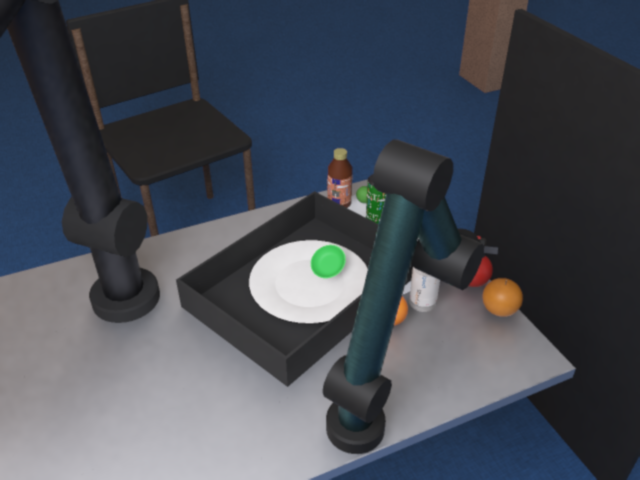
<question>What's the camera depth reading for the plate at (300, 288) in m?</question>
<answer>1.34 metres.</answer>
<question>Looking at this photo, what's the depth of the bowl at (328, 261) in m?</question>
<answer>1.38 metres.</answer>
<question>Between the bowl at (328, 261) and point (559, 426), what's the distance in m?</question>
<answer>0.94 metres.</answer>
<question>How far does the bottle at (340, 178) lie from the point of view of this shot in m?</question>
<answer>1.50 metres.</answer>
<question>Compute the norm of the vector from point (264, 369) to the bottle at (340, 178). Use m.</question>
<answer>0.52 metres.</answer>
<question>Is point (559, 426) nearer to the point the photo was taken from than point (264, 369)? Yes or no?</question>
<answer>No.</answer>
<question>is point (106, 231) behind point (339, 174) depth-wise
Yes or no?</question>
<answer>No.</answer>
